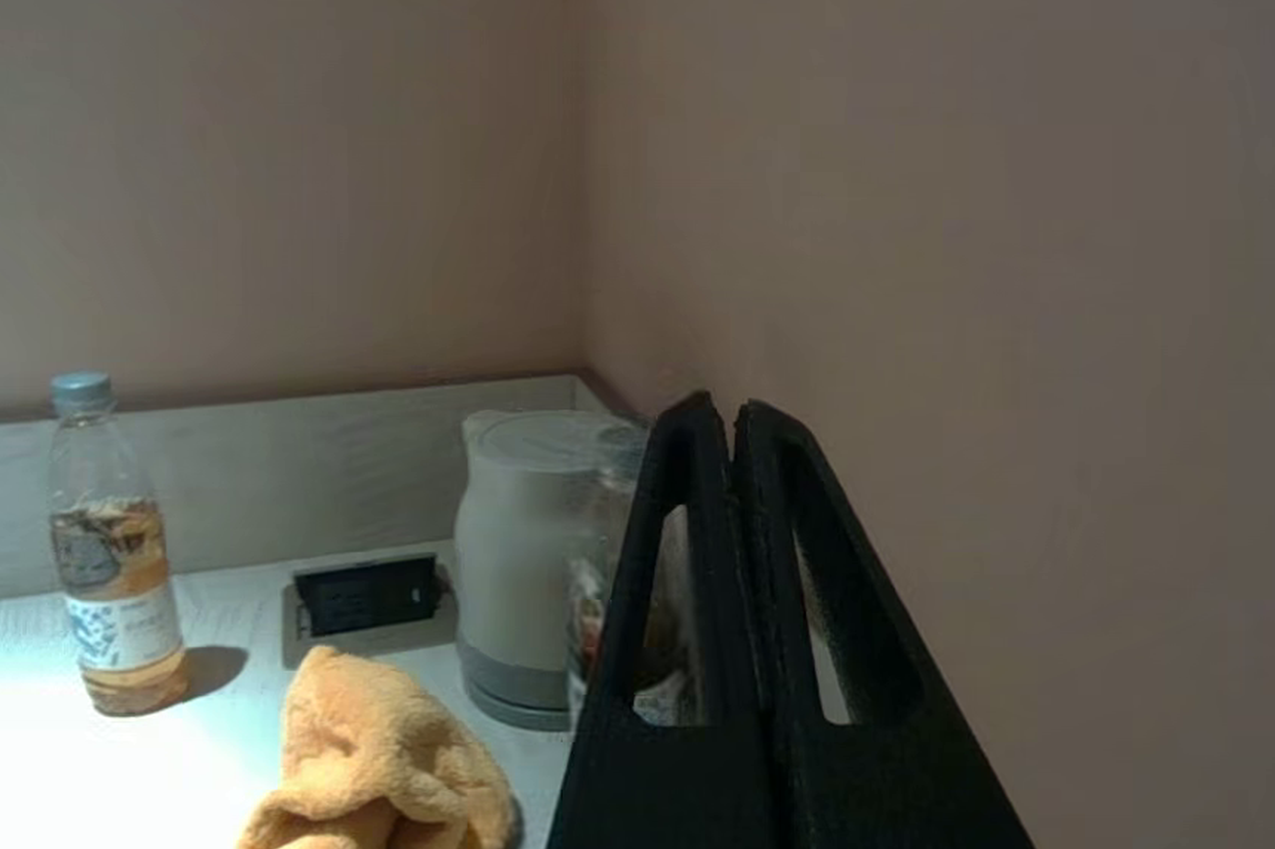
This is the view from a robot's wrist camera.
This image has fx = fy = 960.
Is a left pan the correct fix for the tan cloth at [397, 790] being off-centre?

Yes.

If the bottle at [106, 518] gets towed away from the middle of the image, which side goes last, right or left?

Right.

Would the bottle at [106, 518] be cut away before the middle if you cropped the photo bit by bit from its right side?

No.

